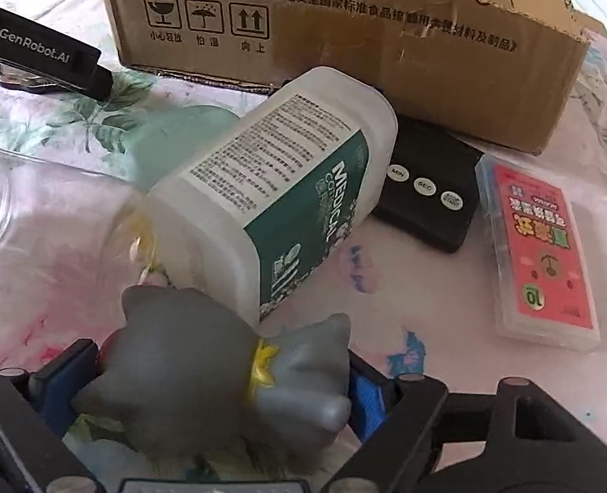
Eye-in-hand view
Can you see whether the spot at pixel (506, 404) or the spot at pixel (456, 353) is farther from the camera? Reply in plain English.
Probably the spot at pixel (456, 353).
If I'm looking through this camera, how far away is the spot at pixel (430, 331) (centimetres)? Roughly is fine. Reply in plain English.
About 18 cm from the camera.
Is the spot at pixel (589, 289) farther from the camera than the spot at pixel (422, 92), or is it the other way around? Reply in plain English.
It would be the spot at pixel (422, 92).
I'd like to know the distance between the spot at pixel (589, 289) and the spot at pixel (456, 353). Answer in centimetres. Roughly is fine. Reply in plain English.
Best guess: 8 cm.
Taking depth into account, what's the distance between the spot at pixel (430, 331) and the spot at pixel (275, 461) (centimetres)? Roughly is fine. Reply in plain English.
They're about 8 cm apart.
